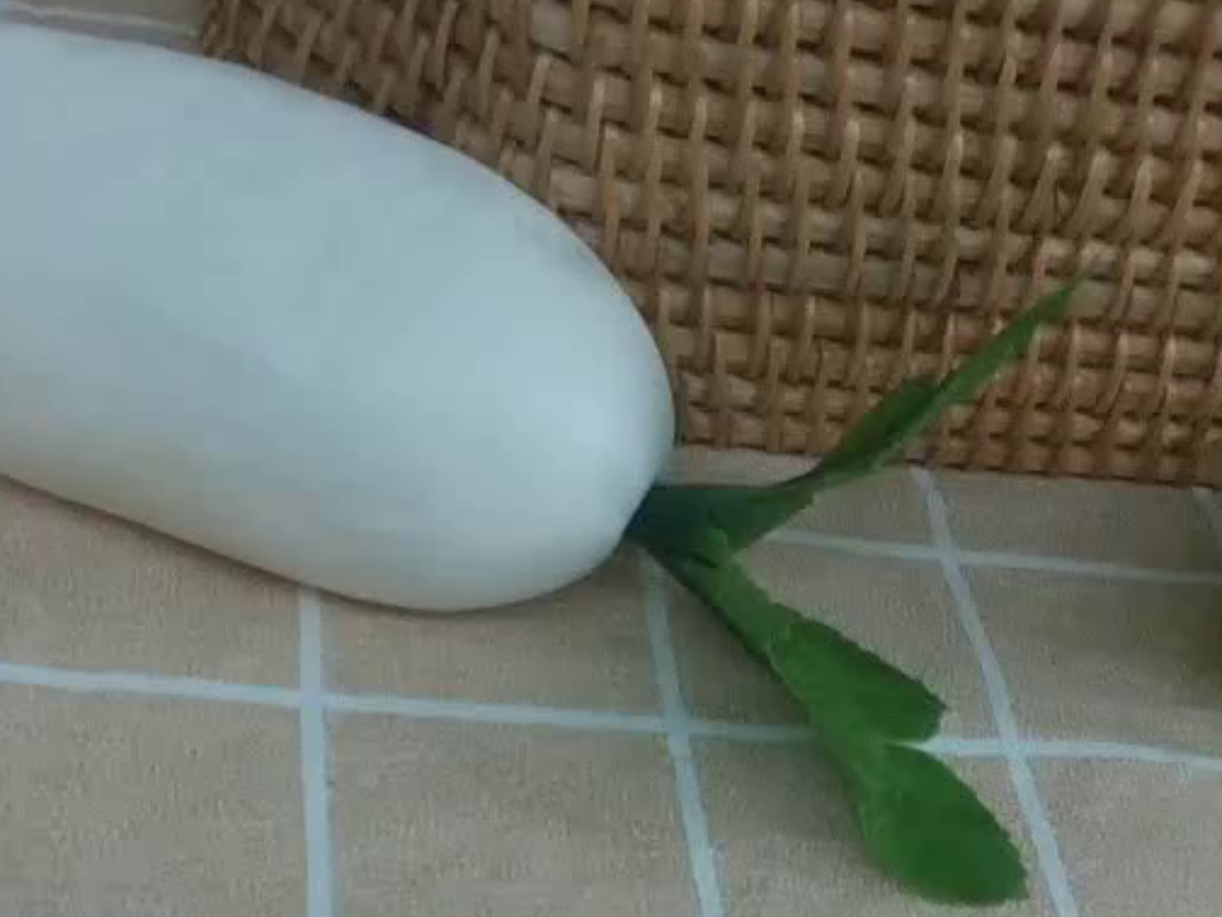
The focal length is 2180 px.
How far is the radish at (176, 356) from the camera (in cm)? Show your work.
Real size ≈ 6.3 cm
Endpoints: (119, 516), (276, 81)
Size in the image = √((276 − 119)² + (516 − 81)²) = 462 px
Depth = focal length × real size / size in the image = 2180 × 6.3 / 462 = 29.7 cm
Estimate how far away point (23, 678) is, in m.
0.28
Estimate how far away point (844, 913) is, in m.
0.29
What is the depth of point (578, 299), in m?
0.29
